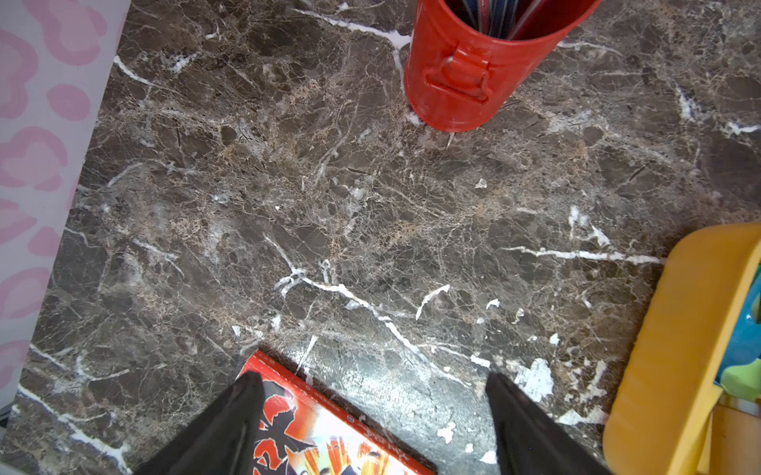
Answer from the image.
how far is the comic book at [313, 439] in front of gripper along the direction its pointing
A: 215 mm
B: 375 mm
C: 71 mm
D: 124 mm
C
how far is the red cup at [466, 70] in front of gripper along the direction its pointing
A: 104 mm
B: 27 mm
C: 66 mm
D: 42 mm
A
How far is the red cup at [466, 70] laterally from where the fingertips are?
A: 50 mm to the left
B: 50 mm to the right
B
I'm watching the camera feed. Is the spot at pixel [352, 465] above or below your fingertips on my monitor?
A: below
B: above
A
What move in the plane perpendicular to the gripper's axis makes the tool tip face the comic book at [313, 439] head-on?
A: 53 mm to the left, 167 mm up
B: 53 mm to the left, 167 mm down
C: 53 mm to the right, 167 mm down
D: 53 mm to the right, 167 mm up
B
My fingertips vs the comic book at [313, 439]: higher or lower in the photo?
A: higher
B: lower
A
